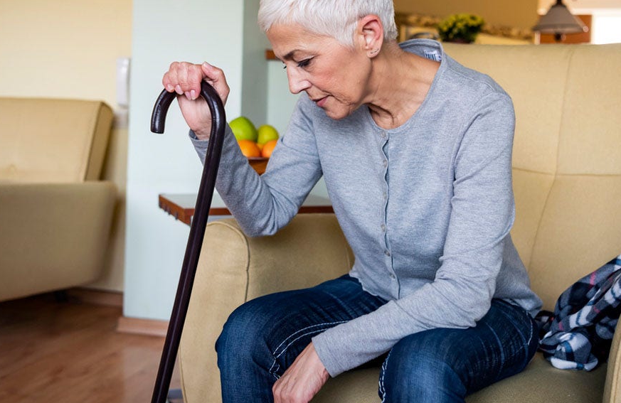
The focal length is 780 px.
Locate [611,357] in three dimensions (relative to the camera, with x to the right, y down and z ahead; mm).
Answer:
(417, 216, 1082)

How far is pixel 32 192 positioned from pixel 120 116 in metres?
0.75

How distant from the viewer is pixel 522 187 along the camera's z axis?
1.74 m

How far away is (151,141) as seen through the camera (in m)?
2.91

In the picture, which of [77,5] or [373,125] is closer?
[373,125]

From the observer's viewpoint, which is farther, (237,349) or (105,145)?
(105,145)

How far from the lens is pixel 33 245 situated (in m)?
2.82

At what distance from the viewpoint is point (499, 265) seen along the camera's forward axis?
117cm

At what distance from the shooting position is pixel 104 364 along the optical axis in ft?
8.52

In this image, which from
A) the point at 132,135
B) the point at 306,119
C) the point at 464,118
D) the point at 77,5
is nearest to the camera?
the point at 464,118

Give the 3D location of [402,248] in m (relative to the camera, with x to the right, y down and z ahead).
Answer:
(0.16, 0.08, 1.31)

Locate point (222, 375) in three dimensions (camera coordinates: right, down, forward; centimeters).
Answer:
(-14, 28, 126)

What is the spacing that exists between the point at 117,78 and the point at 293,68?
7.64 ft

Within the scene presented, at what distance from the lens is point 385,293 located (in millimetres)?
1407

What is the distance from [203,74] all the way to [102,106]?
2156mm

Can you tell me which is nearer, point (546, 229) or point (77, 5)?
point (546, 229)

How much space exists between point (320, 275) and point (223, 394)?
38 centimetres

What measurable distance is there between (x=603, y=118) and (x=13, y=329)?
2.32m

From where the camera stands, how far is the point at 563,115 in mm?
1715

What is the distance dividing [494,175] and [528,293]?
293 mm

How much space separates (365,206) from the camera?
1.34 metres

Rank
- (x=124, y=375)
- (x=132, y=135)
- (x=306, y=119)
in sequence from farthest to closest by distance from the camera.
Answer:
1. (x=132, y=135)
2. (x=124, y=375)
3. (x=306, y=119)

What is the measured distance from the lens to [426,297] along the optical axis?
1150mm
